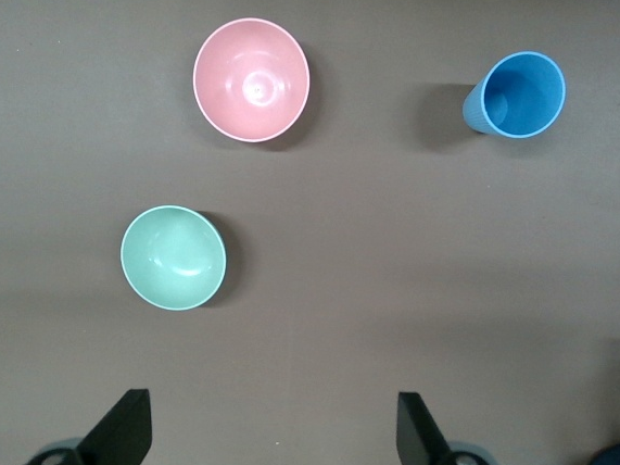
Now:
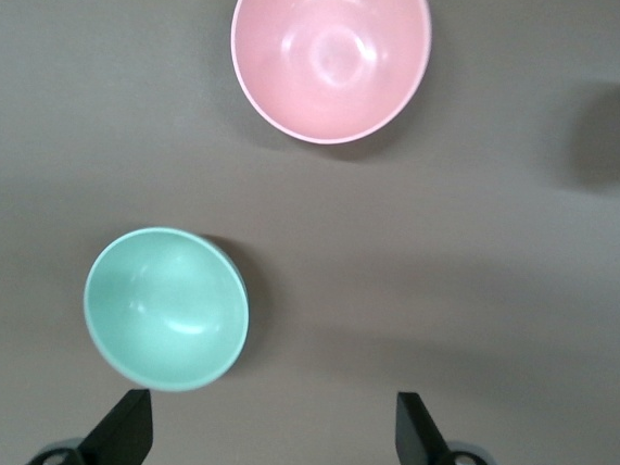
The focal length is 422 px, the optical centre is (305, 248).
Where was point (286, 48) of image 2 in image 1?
[228, 86]
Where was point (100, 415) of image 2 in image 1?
[137, 346]
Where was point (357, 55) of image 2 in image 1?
[272, 85]
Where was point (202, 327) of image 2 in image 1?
[198, 270]
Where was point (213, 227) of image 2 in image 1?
[197, 205]
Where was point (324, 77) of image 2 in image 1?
[255, 101]
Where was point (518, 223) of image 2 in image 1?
[391, 177]
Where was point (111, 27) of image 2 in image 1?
[118, 85]
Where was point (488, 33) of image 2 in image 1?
[352, 61]
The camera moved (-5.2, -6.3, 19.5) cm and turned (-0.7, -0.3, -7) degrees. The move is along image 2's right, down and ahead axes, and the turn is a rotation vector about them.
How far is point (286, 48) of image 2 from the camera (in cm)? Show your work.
Same point in image 1: (228, 86)
Lens distortion: small
Without the rotation = (228, 86) rotated by (0.7, 0.3, 7) degrees = (251, 72)
Disparity in x = 251 - 286 = -35 px
Pixels from centre = 251 - 305 = -54 px
Depth = (focal length · move right - pixels from centre · move ahead) / disparity = (422 · (-5.2) - (-54) · 19.5) / (-35) = (-2194.4 - (-1053)) / (-35) = -1141.4 / (-35) = 32.6 cm
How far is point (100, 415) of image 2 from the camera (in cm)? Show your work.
Same point in image 1: (137, 346)
Lens distortion: small
Without the rotation = (137, 346) rotated by (0.7, 0.3, 7) degrees = (130, 319)
Disparity in y = 319 - 415 = -96 px
Pixels from centre = 319 - 248 = 71 px
Depth = (focal length · move down - pixels from centre · move ahead) / disparity = (422 · (-6.3) - 71 · 19.5) / (-96) = (-2658.6 - 1384.5) / (-96) = -4043.1 / (-96) = 42.1 cm
